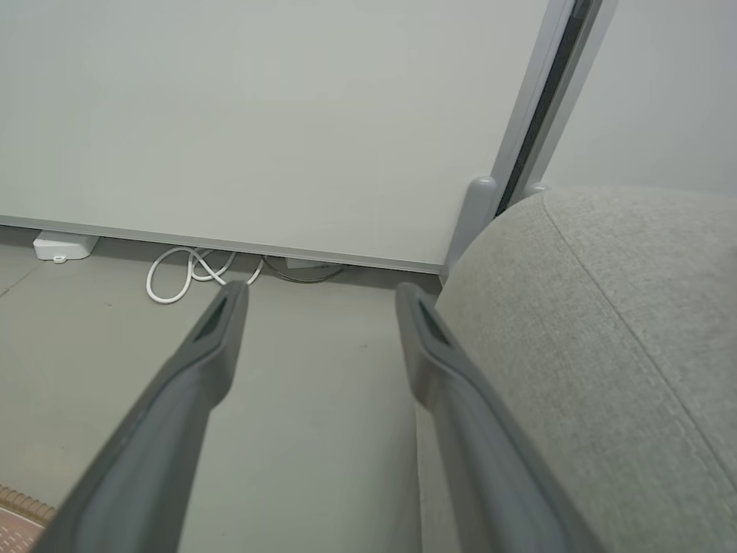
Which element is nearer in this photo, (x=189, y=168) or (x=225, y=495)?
(x=225, y=495)

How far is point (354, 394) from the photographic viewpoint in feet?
1.72

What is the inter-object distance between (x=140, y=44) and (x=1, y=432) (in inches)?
20.16

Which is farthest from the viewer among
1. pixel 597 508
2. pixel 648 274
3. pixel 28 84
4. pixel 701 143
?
pixel 701 143

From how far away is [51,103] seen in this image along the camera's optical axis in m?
0.48

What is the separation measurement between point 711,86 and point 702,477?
57.9 cm

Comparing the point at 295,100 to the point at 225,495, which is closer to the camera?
the point at 225,495

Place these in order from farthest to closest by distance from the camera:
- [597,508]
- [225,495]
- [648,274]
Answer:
[225,495]
[648,274]
[597,508]

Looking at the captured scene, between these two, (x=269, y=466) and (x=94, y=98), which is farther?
(x=94, y=98)

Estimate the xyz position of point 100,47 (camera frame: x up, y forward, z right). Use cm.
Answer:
(30.3, 44.6, -35.1)

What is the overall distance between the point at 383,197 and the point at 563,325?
0.42 metres

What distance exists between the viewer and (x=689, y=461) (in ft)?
0.42

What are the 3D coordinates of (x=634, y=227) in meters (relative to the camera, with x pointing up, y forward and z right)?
(0.028, 0.233, 0.154)

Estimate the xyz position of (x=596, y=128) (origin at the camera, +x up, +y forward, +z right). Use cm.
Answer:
(19.9, 53.3, 30.6)

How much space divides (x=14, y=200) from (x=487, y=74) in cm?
77.6

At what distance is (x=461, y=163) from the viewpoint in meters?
0.56

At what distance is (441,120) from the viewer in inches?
20.58

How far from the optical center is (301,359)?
0.55m

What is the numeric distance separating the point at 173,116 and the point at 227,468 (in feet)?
1.55

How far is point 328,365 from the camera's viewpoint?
1.825 ft

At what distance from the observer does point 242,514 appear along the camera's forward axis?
1.244 ft

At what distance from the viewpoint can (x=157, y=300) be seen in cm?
59.6

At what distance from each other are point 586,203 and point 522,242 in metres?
0.05
